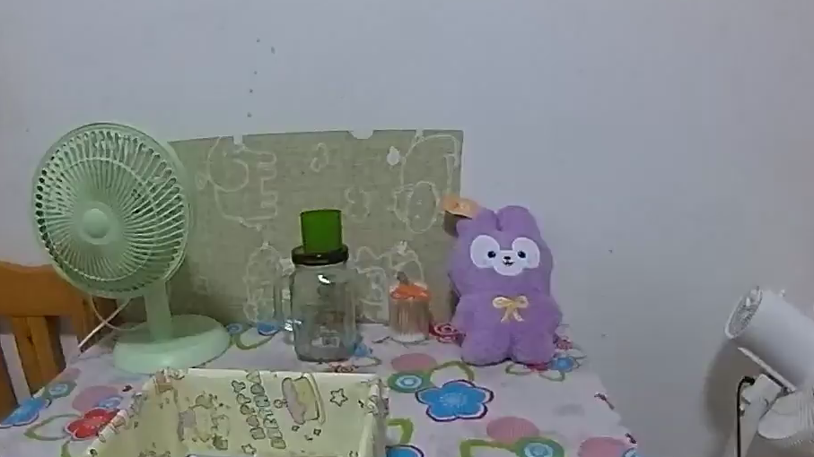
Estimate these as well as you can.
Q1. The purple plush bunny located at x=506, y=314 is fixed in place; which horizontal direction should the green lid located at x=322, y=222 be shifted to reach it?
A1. right

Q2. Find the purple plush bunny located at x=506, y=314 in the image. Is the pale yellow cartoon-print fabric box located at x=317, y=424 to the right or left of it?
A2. left

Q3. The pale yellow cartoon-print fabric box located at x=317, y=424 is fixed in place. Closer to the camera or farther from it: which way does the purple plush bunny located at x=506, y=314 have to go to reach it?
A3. closer

